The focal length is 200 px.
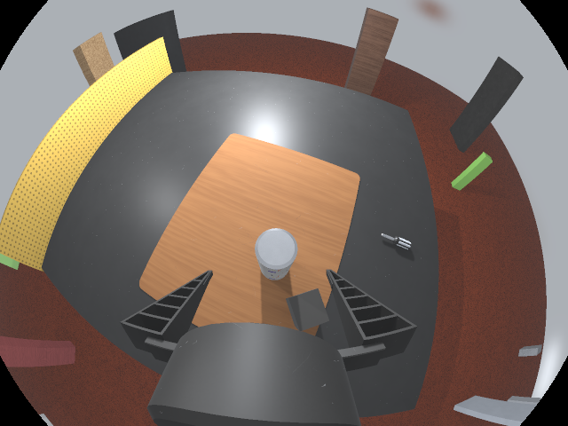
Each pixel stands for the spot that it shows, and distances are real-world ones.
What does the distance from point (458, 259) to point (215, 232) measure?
1703mm

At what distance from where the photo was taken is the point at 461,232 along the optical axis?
1.204 metres

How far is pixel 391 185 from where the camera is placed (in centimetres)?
46.1

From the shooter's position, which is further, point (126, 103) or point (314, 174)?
point (126, 103)

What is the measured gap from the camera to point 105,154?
46.2 centimetres

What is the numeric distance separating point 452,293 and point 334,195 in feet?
4.548

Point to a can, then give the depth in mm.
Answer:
[275,253], 234 mm

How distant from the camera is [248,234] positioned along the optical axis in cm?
38.1

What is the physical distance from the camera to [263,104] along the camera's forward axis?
571 mm

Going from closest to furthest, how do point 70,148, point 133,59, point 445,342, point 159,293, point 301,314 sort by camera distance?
point 301,314 < point 159,293 < point 70,148 < point 133,59 < point 445,342

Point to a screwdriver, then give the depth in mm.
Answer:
[399, 241], 376 mm

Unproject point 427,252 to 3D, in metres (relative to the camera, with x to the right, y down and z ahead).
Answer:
(0.348, 0.096, 0.386)

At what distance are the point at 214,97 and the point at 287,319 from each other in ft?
2.309

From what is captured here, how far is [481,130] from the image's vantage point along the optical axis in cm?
130.8

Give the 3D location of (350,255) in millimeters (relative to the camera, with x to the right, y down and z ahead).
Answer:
(133, 85, 377)

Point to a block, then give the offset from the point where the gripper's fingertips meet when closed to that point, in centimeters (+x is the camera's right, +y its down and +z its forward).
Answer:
[307, 310], offset (4.9, 8.9, 9.6)

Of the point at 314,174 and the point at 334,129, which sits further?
the point at 334,129

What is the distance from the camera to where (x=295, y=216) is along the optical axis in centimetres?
40.4

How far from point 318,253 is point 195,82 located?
0.811 meters

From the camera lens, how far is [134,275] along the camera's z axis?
0.323 metres
